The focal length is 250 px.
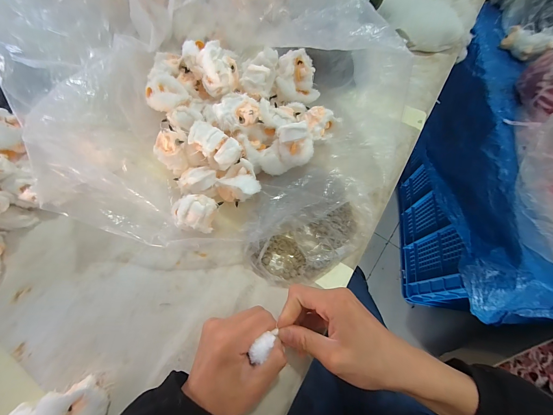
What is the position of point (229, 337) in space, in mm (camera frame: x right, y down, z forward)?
(-44, 121, 233)

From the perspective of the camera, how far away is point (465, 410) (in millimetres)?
217

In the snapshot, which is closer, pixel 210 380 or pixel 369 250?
pixel 210 380

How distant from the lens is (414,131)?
1.413ft

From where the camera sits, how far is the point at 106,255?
337 millimetres

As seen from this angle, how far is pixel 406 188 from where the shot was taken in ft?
3.707

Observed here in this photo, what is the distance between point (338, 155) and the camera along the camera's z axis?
39.3 cm

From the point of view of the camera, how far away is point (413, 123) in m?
0.444

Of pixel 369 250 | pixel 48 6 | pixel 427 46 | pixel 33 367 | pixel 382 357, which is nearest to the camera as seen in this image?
pixel 382 357

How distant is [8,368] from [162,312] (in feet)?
0.568

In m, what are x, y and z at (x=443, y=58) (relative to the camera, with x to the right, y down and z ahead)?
(0.333, -0.298, 0.504)

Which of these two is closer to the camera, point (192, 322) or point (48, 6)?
point (192, 322)

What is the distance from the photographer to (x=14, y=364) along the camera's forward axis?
0.288m

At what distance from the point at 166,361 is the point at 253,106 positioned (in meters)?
0.334

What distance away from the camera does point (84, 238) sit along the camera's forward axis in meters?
0.351

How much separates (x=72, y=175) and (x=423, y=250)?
1.022 metres

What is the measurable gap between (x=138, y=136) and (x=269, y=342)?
301 mm

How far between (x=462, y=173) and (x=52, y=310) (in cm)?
96.4

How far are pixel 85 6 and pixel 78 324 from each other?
46.8 cm

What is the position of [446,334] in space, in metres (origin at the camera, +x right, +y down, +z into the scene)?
(0.593, 0.442, 0.880)

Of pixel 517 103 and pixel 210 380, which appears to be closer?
pixel 210 380

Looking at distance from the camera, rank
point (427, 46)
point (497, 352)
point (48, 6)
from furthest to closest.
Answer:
point (497, 352) → point (427, 46) → point (48, 6)

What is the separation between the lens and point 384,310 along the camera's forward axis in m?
0.998
